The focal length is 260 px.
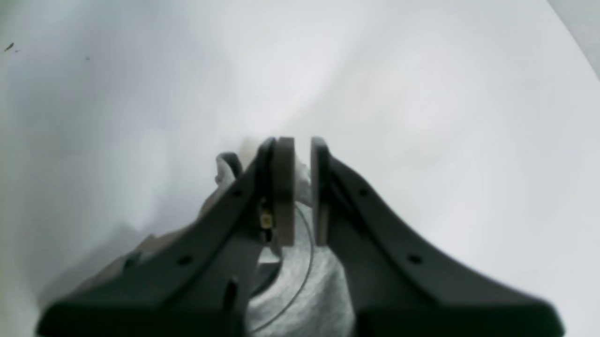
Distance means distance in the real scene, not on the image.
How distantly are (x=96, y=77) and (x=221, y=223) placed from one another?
0.216 meters

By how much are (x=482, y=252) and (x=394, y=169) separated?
11.6 cm

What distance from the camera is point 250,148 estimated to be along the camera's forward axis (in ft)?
0.715

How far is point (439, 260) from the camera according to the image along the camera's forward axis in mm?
57

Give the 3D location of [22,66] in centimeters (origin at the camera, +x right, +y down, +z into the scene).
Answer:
(-21.8, -8.0, 19.7)

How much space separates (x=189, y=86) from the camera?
217mm

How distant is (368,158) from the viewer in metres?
0.236

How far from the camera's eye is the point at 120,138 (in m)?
0.202

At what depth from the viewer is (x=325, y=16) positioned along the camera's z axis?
9.86 inches

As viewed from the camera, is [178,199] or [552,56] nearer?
[178,199]

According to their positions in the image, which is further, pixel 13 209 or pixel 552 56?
pixel 552 56

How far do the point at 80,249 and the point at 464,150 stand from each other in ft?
1.121

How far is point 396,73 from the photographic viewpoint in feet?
0.834

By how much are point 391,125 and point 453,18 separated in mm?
151

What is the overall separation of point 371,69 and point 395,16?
0.228ft

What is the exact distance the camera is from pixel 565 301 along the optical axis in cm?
25.0

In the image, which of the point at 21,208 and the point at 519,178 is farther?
the point at 519,178

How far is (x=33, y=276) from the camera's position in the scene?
0.180m

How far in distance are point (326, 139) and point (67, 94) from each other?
21.2 centimetres

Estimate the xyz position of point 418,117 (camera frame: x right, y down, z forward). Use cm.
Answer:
(11.5, -5.1, 25.1)

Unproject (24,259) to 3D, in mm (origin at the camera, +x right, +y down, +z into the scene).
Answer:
(-199, 65, 181)
